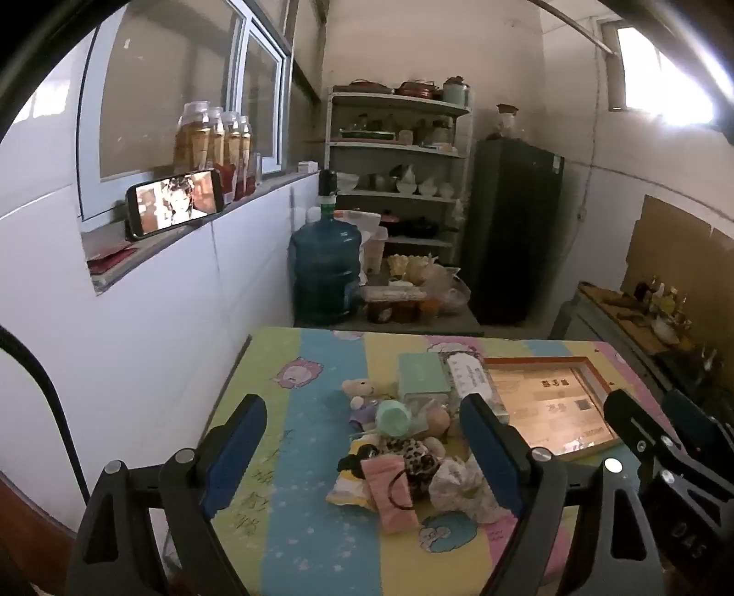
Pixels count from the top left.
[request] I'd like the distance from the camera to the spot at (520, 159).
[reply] Approximately 4.8 ft
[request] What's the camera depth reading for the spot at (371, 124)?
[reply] Approximately 5.8 ft
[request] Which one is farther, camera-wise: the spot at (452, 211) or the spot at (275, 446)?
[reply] The spot at (452, 211)
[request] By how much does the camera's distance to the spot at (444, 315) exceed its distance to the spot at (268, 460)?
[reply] Approximately 2.9 ft
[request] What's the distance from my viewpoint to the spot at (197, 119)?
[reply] Approximately 0.9 ft
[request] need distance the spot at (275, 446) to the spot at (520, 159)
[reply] Approximately 6.7 ft
